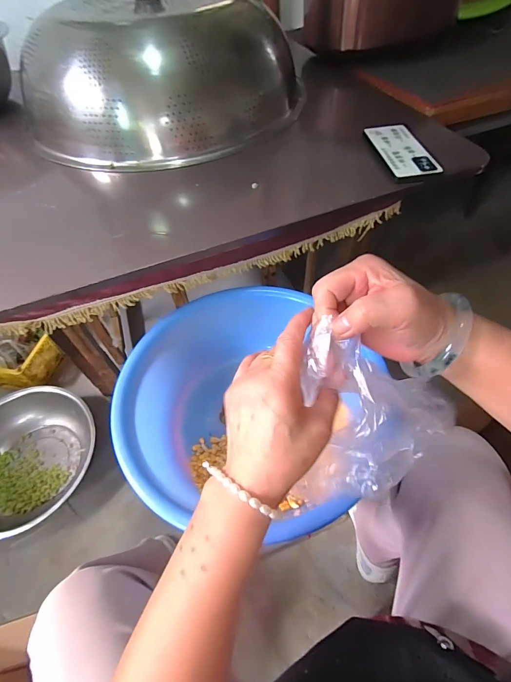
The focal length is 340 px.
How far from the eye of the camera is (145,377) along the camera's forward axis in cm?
46.7

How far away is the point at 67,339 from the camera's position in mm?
598

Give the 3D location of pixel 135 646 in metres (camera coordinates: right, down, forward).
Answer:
(-0.076, 0.194, 0.216)

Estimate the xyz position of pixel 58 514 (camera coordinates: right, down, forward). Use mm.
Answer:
(-488, 430, 843)

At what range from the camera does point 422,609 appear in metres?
0.374

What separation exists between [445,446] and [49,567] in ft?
2.944

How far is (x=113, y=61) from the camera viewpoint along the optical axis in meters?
0.581

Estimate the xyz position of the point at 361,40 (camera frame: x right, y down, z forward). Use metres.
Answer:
(0.247, -0.701, 0.792)

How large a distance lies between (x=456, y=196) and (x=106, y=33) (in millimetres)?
1367

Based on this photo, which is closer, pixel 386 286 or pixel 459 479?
pixel 386 286

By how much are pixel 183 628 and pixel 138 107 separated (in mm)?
775

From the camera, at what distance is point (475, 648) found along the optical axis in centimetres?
32.5

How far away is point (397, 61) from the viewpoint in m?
0.827

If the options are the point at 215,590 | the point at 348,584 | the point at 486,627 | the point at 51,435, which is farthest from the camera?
the point at 51,435

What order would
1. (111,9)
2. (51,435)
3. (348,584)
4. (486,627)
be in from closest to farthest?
(486,627)
(111,9)
(348,584)
(51,435)

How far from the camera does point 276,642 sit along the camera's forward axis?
685 mm

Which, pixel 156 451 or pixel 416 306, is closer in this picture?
pixel 416 306

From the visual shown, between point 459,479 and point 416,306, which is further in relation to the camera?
point 459,479

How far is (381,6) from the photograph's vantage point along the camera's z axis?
74.5cm

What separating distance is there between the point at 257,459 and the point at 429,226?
1.570 meters

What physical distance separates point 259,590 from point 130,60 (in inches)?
41.45

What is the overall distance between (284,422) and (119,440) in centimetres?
24.4

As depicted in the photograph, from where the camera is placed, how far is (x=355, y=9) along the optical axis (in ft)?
2.454
